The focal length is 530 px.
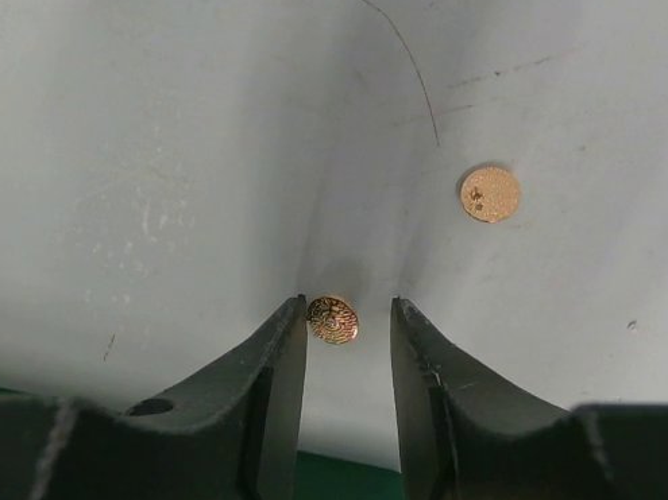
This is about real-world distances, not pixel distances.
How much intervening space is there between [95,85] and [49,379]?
3.35 inches

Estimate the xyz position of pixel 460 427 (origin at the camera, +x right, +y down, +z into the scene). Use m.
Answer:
(0.015, 0.021, 0.063)

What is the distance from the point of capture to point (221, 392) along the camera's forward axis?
83mm

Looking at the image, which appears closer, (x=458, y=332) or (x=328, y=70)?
(x=328, y=70)

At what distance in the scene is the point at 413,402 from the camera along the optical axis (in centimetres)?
9.2

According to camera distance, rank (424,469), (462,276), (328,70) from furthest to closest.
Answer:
1. (462,276)
2. (328,70)
3. (424,469)

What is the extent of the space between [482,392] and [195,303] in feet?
0.30

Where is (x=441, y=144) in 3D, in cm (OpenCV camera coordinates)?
(2.8, -2.8, 13.8)

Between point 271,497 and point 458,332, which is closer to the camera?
point 271,497

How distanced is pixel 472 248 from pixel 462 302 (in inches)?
0.67

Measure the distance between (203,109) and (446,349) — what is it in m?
0.08

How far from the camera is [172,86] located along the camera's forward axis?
0.13m

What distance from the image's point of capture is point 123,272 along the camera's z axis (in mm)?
144

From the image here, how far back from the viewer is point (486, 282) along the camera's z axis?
0.15 m

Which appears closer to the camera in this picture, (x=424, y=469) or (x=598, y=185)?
(x=424, y=469)

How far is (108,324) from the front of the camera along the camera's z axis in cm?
14.9

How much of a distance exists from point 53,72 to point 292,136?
0.189 ft

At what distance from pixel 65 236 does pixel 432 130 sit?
0.327 ft

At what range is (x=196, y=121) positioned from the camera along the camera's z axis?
13.1 centimetres

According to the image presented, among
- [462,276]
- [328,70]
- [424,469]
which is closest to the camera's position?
[424,469]

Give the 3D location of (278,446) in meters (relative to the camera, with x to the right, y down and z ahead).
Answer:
(-0.010, 0.034, 0.092)

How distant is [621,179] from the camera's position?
0.476ft

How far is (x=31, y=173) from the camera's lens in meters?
0.13
